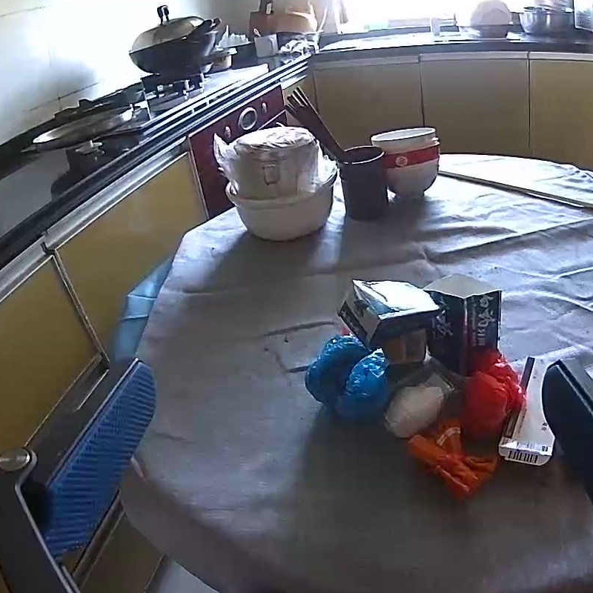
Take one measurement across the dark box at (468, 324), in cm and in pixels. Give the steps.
Physical span ≈ 6.5 cm
Endpoints: (431, 324), (499, 324)
Apparent span = 499 - 431 = 68 px
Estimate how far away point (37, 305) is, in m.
0.53
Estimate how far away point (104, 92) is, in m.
1.33
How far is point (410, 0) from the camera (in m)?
2.10
